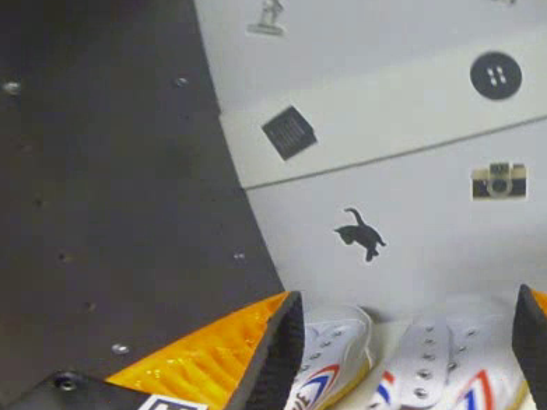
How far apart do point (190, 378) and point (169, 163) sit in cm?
23.1

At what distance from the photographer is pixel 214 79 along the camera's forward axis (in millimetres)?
389

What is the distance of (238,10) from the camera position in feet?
1.184

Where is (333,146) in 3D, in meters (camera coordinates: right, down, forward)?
(0.048, -0.054, 0.366)

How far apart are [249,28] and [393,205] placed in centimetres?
20.8

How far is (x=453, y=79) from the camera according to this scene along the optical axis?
0.311 m

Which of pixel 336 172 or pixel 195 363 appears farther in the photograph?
pixel 336 172

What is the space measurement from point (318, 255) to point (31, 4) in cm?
31.4

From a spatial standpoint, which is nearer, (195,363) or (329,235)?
(195,363)

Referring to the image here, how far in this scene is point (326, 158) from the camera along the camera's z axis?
0.371 m

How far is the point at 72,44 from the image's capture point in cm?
24.3

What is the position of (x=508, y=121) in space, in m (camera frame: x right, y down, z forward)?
(0.175, -0.069, 0.305)

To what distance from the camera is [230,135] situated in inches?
15.66

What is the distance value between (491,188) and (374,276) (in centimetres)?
13.5

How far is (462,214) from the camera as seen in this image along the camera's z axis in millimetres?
344

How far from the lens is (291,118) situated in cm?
37.2

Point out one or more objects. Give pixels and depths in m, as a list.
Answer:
- white back wall (417, 17): 0.306 m

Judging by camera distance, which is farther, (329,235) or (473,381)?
(329,235)
